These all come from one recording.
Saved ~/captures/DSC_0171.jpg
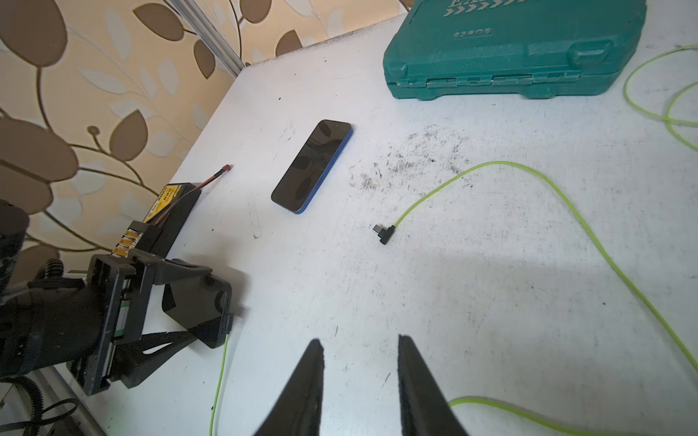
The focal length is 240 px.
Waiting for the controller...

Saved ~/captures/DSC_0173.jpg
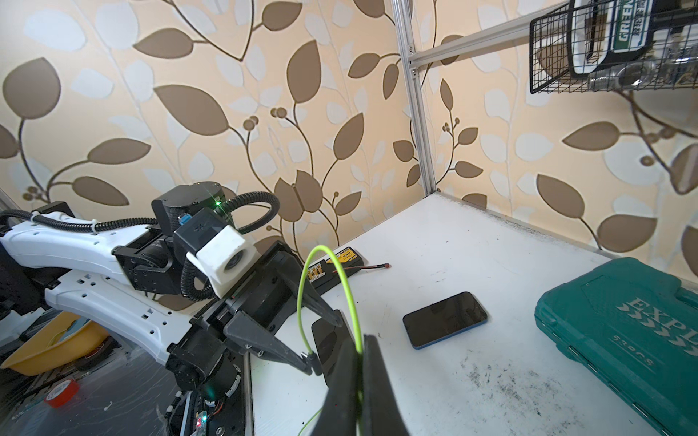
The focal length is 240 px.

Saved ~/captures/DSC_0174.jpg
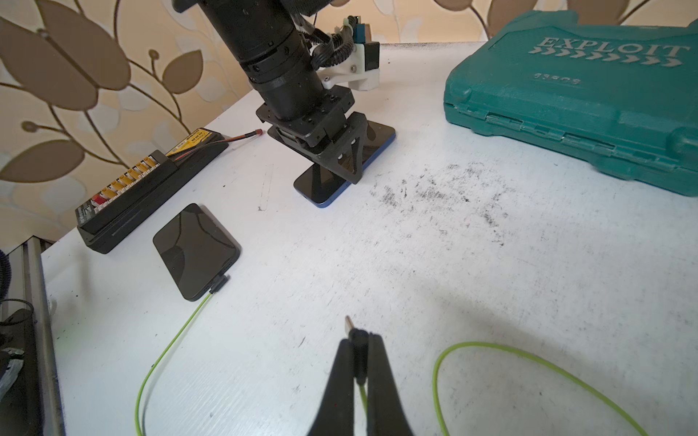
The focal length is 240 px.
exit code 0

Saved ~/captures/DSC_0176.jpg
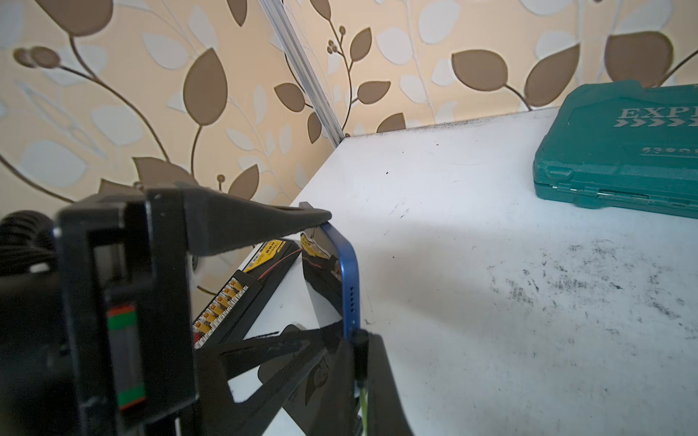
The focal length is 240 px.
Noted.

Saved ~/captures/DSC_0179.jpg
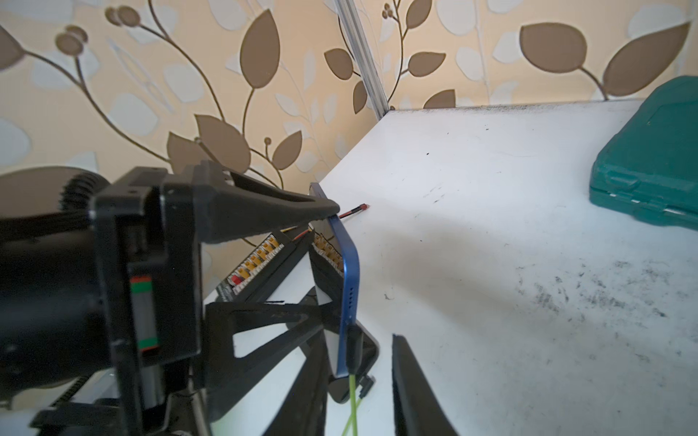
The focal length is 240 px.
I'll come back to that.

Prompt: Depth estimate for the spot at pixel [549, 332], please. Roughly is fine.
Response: about 23 cm

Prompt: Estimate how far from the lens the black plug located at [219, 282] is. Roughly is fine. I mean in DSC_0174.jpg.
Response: about 27 cm

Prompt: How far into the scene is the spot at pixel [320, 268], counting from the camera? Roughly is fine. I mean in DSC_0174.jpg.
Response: about 25 cm

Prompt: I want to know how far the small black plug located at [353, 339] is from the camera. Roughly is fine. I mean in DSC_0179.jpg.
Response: about 13 cm

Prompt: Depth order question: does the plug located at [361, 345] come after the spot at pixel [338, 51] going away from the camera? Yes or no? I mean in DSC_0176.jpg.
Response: no

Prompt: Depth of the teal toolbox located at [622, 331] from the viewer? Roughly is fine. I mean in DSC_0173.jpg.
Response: about 32 cm

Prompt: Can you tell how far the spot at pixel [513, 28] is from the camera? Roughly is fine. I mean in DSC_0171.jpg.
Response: about 25 cm

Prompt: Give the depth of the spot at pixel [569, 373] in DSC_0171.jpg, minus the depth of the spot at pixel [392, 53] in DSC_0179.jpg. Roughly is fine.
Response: -44 cm

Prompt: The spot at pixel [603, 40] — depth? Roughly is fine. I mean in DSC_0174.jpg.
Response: about 26 cm

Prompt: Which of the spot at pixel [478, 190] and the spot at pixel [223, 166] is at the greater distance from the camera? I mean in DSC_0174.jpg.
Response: the spot at pixel [223, 166]

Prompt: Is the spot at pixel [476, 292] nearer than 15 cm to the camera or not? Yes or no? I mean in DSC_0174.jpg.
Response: no

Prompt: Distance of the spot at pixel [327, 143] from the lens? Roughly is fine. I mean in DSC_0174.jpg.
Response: about 25 cm

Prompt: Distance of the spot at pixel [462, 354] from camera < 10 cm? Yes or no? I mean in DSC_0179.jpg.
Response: no

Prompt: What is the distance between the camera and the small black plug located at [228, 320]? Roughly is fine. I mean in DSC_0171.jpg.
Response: about 29 cm

